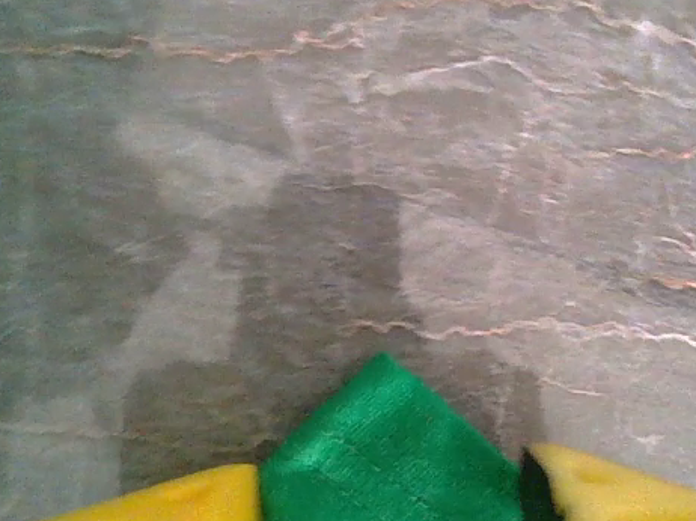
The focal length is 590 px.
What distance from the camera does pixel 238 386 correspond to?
0.094 metres

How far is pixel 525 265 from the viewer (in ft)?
0.317

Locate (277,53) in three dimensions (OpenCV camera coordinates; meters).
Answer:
(-0.011, -0.032, 0.093)

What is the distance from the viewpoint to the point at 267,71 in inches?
3.65

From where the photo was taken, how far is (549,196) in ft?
0.316

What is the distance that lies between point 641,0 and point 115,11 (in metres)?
0.085

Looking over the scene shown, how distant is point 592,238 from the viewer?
0.319 ft

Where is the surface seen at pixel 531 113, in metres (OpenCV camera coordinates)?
(0.030, -0.024, 0.096)

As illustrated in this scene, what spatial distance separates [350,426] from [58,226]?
5.4cm

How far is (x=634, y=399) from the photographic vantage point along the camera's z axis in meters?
0.099

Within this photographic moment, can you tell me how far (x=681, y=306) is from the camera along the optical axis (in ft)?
0.324

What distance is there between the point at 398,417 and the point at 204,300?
0.035 meters

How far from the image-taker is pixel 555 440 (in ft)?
0.322

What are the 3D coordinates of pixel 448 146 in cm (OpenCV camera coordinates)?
(1.6, -1.8, 9.5)

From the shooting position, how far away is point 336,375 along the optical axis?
9.5 cm

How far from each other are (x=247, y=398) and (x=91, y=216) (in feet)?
0.121

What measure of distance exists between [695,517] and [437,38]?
7.6 centimetres
